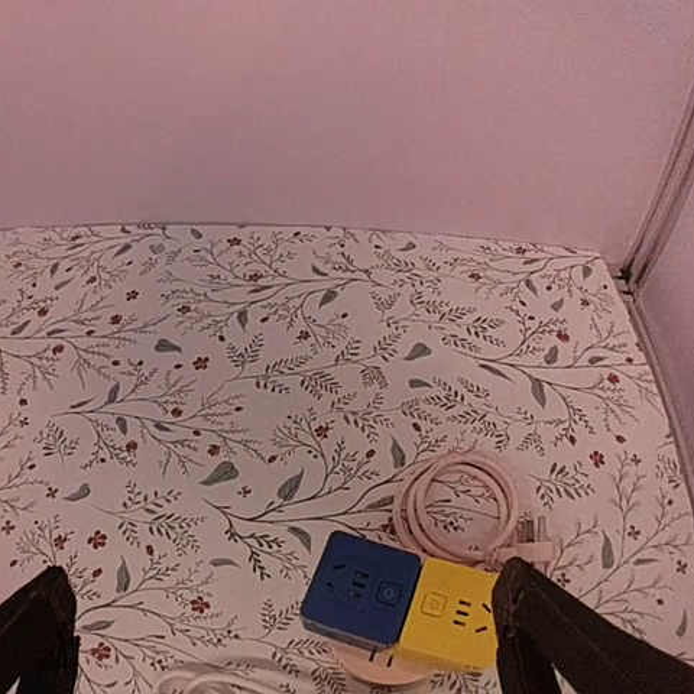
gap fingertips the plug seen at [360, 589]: 19.5 cm
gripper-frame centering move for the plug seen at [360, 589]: 4.7 cm right, 15.1 cm down
